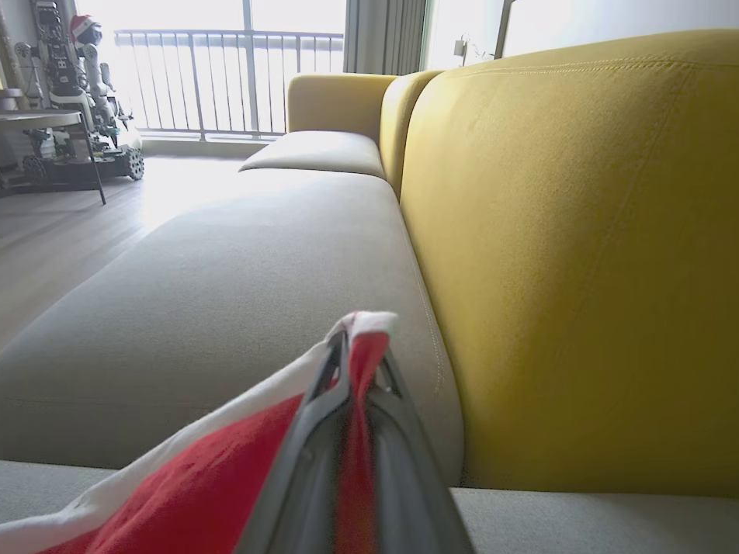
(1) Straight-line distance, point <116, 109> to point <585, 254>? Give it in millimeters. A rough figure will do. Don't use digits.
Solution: two thousand six hundred fifty millimetres
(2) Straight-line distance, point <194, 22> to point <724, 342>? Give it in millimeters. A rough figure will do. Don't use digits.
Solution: three thousand one hundred ninety-six millimetres
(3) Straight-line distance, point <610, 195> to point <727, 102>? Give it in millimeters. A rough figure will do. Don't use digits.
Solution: seventy-nine millimetres
